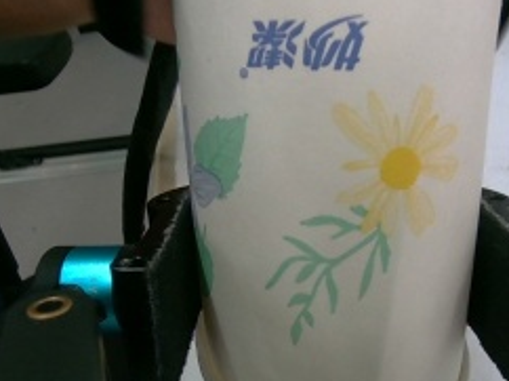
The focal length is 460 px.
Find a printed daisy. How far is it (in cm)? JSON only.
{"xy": [409, 156], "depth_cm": 7.3}
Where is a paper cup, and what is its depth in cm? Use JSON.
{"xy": [337, 81], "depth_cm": 6.8}
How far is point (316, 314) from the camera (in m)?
0.080
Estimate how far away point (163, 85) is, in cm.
27.1
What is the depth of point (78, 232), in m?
1.221
